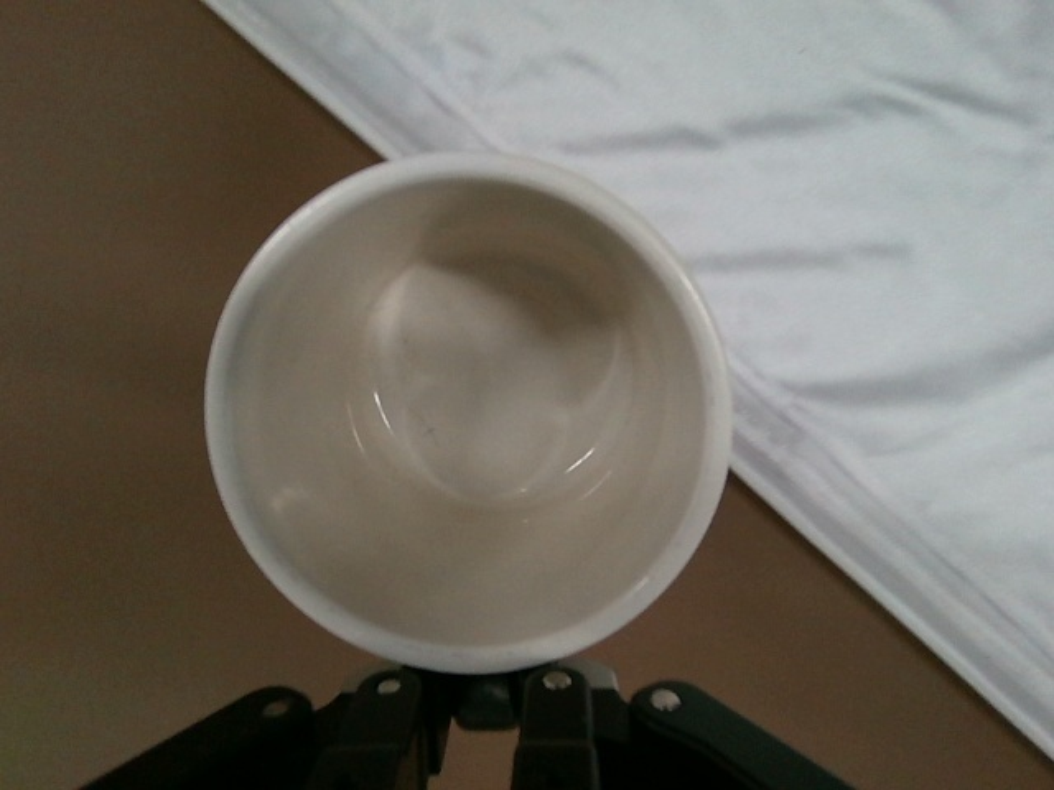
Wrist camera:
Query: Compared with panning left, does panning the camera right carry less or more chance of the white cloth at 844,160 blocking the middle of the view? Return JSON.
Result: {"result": "more"}
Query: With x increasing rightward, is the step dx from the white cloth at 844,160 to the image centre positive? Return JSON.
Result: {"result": "no"}
